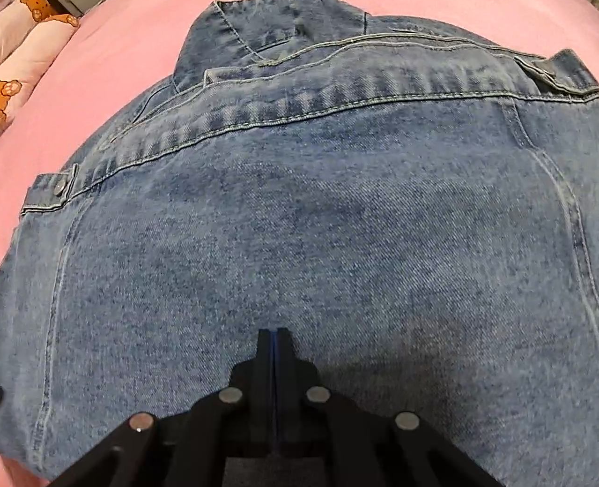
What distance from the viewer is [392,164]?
126mm

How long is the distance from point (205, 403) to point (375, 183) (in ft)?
0.355

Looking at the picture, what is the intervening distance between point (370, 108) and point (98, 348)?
0.663ft

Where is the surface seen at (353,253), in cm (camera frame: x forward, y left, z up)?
(11.6, -2.2, -0.4)

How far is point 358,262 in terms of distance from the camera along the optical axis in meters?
0.114

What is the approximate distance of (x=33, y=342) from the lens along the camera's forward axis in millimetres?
143

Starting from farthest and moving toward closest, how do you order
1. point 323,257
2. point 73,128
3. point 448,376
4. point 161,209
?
point 73,128 → point 161,209 → point 323,257 → point 448,376

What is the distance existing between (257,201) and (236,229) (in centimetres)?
1.6

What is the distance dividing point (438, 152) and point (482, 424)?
121 millimetres

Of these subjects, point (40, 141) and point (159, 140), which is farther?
point (40, 141)

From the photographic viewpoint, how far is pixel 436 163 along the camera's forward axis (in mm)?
121

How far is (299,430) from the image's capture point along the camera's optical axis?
66 millimetres

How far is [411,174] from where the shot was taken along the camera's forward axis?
0.121 metres

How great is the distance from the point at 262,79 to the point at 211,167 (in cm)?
7.0

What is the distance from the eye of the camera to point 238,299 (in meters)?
0.120

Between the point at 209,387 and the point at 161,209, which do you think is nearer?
the point at 209,387

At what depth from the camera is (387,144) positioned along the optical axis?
132 mm

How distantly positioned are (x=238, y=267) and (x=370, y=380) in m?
0.073

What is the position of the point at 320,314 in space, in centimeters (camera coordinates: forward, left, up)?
(11.1, -0.8, -2.8)

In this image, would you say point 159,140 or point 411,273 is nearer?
point 411,273

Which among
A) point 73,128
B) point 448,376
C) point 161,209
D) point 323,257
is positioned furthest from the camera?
point 73,128

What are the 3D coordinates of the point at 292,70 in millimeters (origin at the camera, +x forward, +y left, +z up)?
(160, 2, 111)

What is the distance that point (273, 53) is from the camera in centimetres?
17.7
